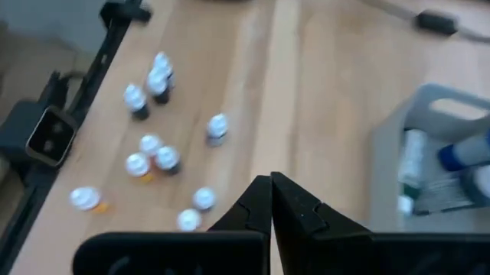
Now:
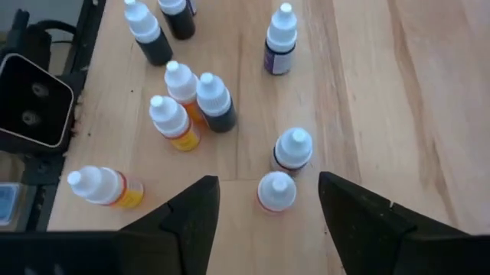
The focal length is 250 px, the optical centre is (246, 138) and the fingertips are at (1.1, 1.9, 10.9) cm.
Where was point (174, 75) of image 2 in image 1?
[146, 143]
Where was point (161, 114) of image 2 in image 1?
[133, 165]
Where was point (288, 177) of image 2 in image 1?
[194, 215]
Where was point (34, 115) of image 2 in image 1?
[51, 143]
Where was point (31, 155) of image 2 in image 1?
[36, 167]
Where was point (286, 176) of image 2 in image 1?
[193, 214]
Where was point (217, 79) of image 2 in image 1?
[171, 152]
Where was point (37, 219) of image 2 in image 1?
[30, 211]
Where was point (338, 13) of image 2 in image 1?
[264, 111]
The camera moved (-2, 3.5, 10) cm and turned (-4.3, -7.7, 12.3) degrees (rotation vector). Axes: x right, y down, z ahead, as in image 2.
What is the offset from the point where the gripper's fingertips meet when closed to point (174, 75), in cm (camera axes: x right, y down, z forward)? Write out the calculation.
In image 1: (146, 143)
Lens distortion: small
Corrected for the turn = (146, 143) rotated by (4.3, 7.7, -12.3) degrees = (184, 141)
Parallax in y = 141 − 75 = 66 px
Pixels from centre = 141 − 138 = 3 px
Depth = (focal length × move down − pixels from centre × move ahead) ÷ parallax = (250 × 3.5 − 3 × 10) ÷ 66 = (875 − 30) ÷ 66 = 845 ÷ 66 = 12.8 cm
Right of the camera = (x − centre x) × depth ÷ focal length = (174 − 246) × 12.8 ÷ 250 = -3.7 cm
Down from the camera = (y − centre y) × depth ÷ focal length = (75 − 138) × 12.8 ÷ 250 = -3.2 cm
Offset = (right, down, depth) − fingertips = (-3.7, -3.2, 12.8) − (1.1, 1.9, 10.9) = (-4.8, -5.1, 1.9) cm
Is that point where the fingertips would close? no
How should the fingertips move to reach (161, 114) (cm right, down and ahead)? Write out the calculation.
In image 1: (133, 165)
Lens distortion: small
Corrected for the turn = (133, 165) rotated by (4.3, 7.7, -12.3) degrees = (178, 164)
Parallax in y = 164 − 114 = 50 px
Pixels from centre = 164 − 138 = 26 px
Depth = (focal length × move down − pixels from centre × move ahead) ÷ parallax = (250 × 3.5 − 26 × 10) ÷ 50 = (875 − 260) ÷ 50 = 615 ÷ 50 = 12.3 cm
Right of the camera = (x − centre x) × depth ÷ focal length = (161 − 246) × 12.3 ÷ 250 = -4.2 cm
Down from the camera = (y − centre y) × depth ÷ focal length = (114 − 138) × 12.3 ÷ 250 = -1.2 cm
Offset = (right, down, depth) − fingertips = (-4.2, -1.2, 12.3) − (1.1, 1.9, 10.9) = (-5.3, -3.1, 1.4) cm
Is that point where the fingertips would close? no
